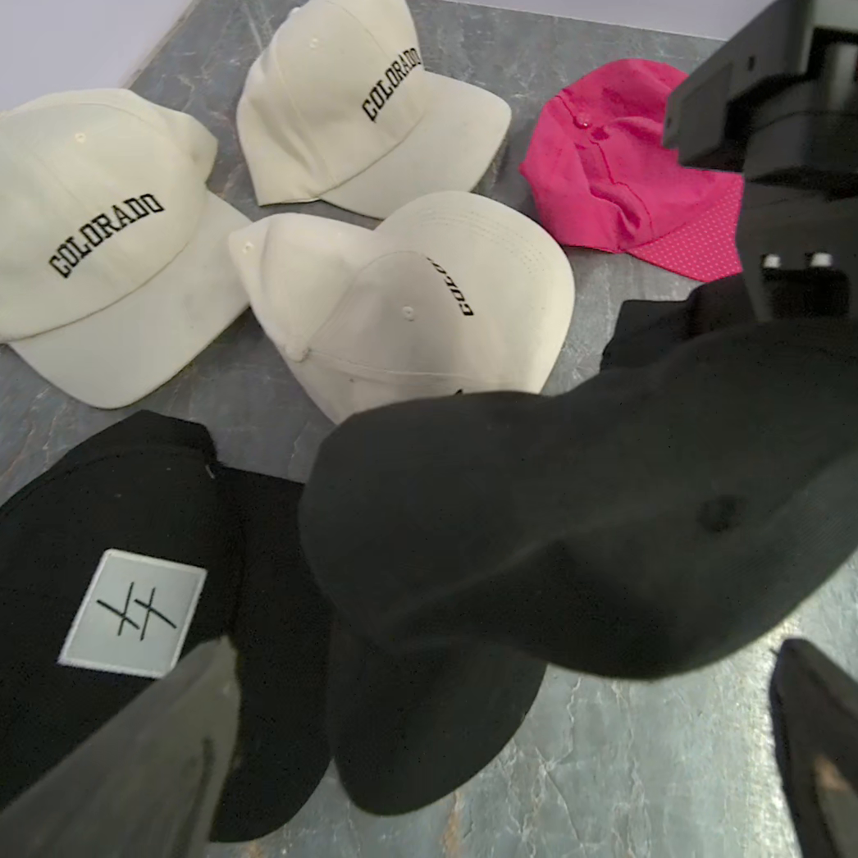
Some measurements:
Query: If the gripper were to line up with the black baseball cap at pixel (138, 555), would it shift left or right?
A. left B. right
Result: A
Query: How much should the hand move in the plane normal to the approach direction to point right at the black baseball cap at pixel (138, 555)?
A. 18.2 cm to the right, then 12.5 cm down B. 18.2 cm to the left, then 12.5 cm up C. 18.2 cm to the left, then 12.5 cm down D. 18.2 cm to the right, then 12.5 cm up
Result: C
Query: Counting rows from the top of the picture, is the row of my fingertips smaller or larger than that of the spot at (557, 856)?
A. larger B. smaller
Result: B
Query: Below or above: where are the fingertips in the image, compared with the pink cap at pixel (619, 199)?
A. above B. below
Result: B
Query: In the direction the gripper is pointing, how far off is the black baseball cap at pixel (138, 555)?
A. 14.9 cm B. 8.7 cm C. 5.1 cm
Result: A
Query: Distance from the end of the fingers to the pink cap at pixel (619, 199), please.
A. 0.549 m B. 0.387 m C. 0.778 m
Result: B
